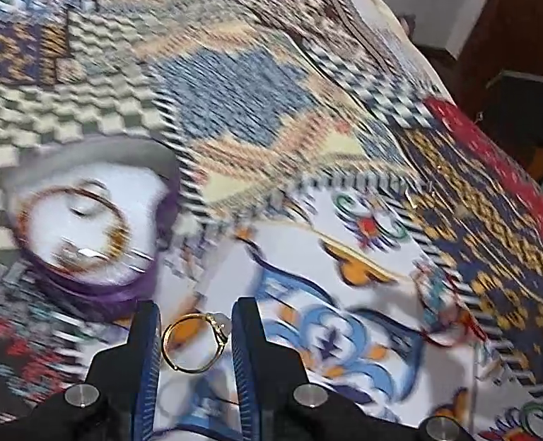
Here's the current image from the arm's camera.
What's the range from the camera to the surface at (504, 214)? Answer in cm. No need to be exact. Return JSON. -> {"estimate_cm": 31}
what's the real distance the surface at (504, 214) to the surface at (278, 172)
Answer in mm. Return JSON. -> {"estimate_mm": 188}
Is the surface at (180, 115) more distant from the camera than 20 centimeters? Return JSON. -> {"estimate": true}
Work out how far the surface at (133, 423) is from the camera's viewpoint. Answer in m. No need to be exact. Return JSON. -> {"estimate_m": 0.07}
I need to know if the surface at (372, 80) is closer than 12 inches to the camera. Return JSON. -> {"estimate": false}
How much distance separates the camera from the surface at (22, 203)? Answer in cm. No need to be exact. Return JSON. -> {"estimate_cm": 20}
